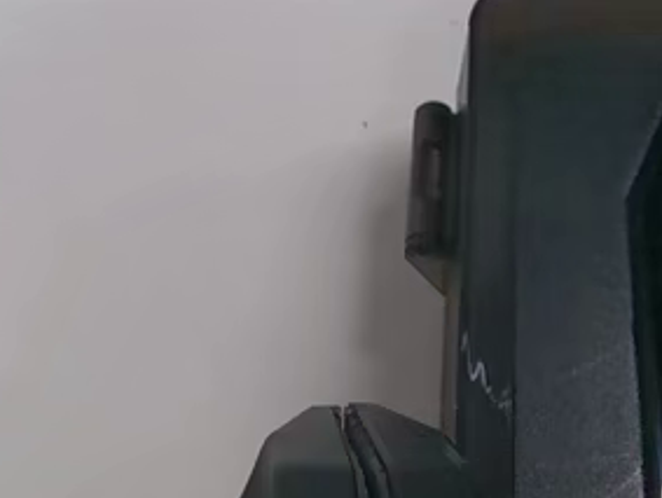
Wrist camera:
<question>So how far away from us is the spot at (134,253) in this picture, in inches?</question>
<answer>5.3 in</answer>
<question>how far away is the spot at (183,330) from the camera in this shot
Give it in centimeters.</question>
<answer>12.7 cm</answer>
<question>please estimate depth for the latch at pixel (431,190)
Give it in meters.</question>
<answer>0.123 m</answer>
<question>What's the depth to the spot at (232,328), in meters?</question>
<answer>0.127 m</answer>
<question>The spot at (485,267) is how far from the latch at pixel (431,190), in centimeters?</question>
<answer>1.9 cm</answer>
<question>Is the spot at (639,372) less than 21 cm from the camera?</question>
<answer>yes</answer>
